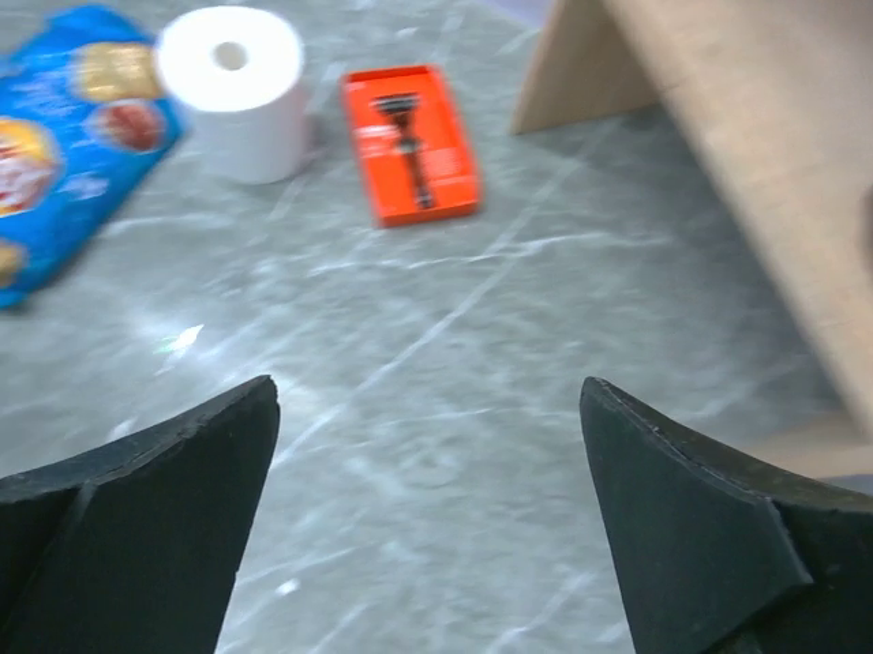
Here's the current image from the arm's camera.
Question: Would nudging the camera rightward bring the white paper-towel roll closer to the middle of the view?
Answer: no

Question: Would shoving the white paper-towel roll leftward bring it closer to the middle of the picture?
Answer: no

